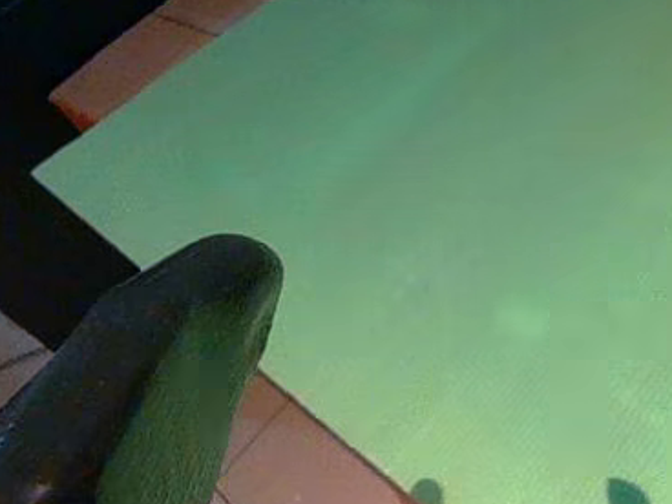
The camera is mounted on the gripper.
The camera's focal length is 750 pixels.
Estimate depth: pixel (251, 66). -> Pixel (251, 66) sits 0.55 m from the camera.
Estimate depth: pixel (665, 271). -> Pixel (665, 271) sits 0.32 m from the camera.
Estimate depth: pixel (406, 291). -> Pixel (406, 291) sits 0.37 m from the camera.
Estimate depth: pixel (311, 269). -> Pixel (311, 269) sits 0.40 m from the camera.
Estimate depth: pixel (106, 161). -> Pixel (106, 161) sits 0.53 m from the camera.
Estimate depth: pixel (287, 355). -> Pixel (287, 355) sits 0.37 m from the camera.
